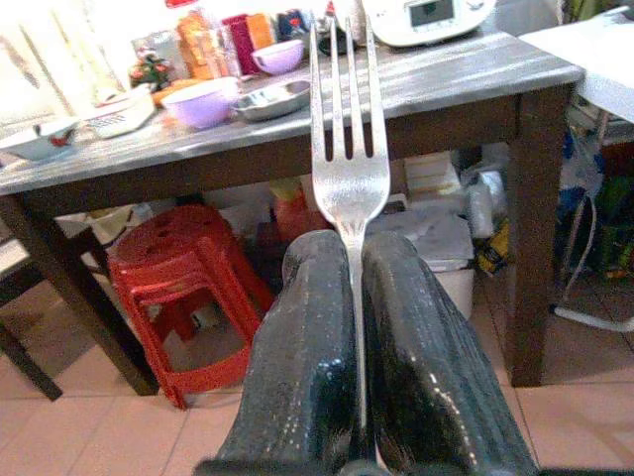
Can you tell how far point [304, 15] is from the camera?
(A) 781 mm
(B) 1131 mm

(B)

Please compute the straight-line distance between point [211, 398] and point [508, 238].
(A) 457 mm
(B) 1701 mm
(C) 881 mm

(C)

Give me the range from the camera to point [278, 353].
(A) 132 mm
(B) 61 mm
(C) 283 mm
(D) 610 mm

(B)

